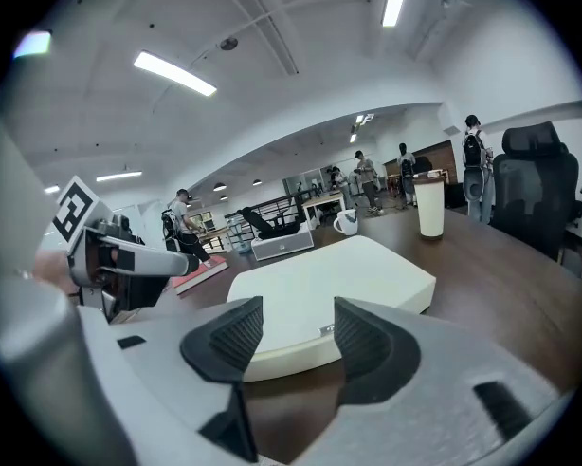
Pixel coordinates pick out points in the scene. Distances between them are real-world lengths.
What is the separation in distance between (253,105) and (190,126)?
1.701 meters

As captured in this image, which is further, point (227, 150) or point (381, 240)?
point (227, 150)

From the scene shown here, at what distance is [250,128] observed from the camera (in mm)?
2539

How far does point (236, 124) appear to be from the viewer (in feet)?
8.415

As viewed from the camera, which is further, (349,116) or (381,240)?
(349,116)

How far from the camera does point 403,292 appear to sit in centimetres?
15.1

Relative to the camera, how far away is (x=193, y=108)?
2289 mm

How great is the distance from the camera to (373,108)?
177.9cm

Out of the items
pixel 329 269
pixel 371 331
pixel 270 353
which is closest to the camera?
pixel 371 331

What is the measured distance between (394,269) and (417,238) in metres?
0.261

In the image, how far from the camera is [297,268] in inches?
11.97

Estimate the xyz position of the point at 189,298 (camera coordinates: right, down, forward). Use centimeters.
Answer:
(-36.2, 23.5, 42.4)

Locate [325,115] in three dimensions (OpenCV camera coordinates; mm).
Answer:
(624, -2133, 2090)

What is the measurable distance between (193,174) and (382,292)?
4.466 meters

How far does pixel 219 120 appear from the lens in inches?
100.41

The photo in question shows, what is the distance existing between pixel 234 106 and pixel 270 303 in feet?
12.459

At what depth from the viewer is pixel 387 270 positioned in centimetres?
20.0

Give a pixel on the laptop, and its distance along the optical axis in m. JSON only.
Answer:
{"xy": [340, 280], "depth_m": 0.221}
